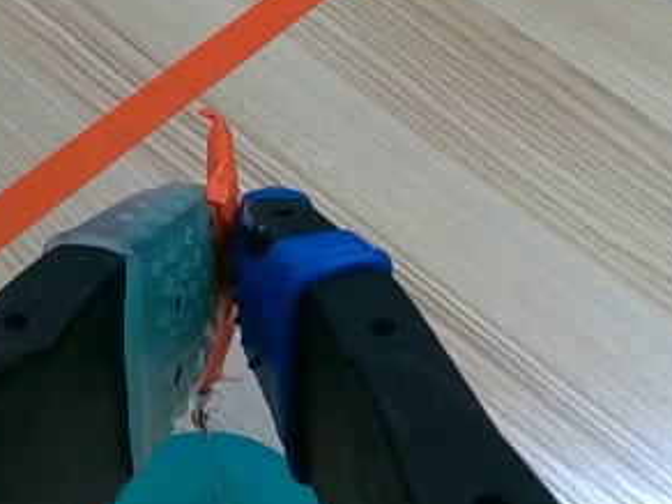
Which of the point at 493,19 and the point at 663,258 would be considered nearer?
the point at 663,258

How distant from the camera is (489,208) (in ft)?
1.187

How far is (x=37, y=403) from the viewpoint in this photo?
0.271ft

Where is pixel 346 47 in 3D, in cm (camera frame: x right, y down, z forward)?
(0.4, -9.1, 39.4)

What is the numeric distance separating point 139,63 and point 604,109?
20.2 cm

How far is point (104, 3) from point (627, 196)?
0.240 meters

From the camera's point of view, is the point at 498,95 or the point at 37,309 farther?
the point at 498,95

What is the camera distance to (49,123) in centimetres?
36.2

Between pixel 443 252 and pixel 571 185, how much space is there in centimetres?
6.5

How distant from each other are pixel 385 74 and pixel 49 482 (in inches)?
12.64

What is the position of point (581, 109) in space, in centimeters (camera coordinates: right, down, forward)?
(10.6, -6.2, 39.0)

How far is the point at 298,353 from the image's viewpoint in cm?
10.4

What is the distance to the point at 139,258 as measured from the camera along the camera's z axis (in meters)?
0.101

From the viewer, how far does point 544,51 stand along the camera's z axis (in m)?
0.404

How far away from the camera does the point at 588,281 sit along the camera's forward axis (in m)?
0.350

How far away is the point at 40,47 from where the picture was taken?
0.380 meters

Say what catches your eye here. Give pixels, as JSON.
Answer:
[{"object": "tag", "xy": [219, 208]}]

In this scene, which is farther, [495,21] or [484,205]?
[495,21]
